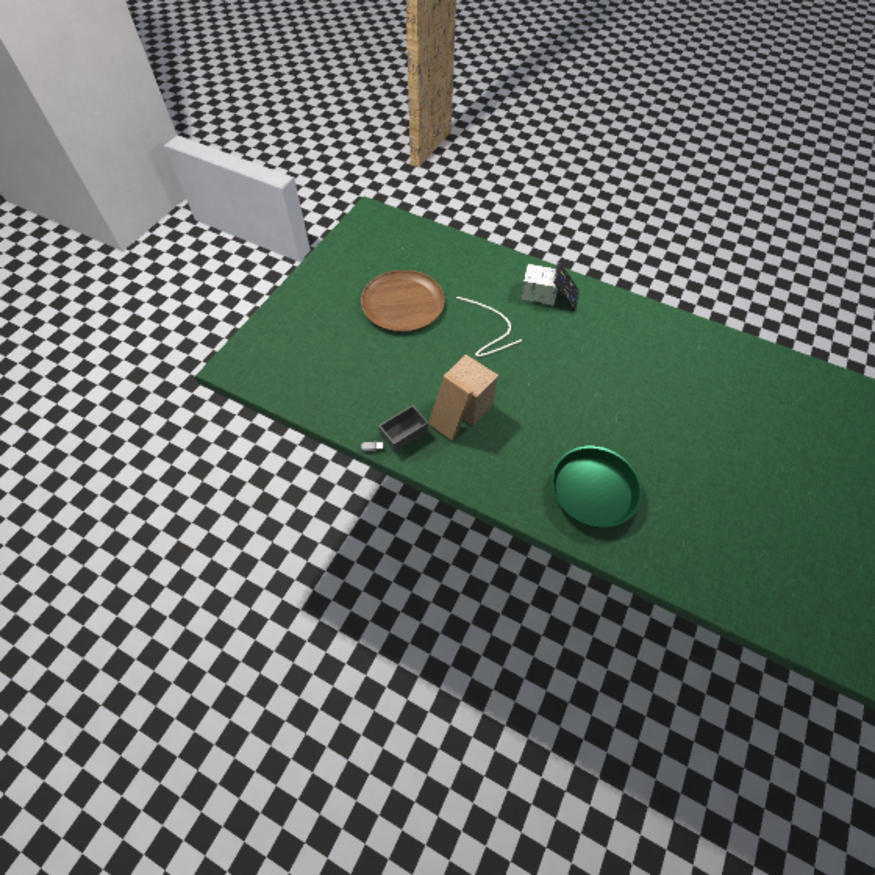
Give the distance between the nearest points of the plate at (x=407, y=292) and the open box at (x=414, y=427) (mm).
approximately 190 mm
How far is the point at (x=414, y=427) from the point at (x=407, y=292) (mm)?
approximately 332 mm
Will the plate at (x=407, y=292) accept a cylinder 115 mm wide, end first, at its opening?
yes
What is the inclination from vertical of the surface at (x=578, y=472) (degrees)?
approximately 90°
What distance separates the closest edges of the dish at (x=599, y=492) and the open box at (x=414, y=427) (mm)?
approximately 227 mm
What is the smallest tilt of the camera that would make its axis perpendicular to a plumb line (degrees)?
approximately 59°
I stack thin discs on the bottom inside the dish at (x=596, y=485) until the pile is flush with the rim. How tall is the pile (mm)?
approximately 21 mm
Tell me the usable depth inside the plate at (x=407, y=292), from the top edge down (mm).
approximately 10 mm
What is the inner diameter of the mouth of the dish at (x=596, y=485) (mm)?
approximately 142 mm
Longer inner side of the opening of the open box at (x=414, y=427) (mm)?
approximately 69 mm
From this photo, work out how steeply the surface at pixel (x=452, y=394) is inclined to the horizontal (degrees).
approximately 66°
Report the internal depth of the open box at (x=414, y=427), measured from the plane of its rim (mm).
approximately 29 mm
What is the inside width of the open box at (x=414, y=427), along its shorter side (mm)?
approximately 42 mm
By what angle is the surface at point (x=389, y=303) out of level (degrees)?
approximately 0°
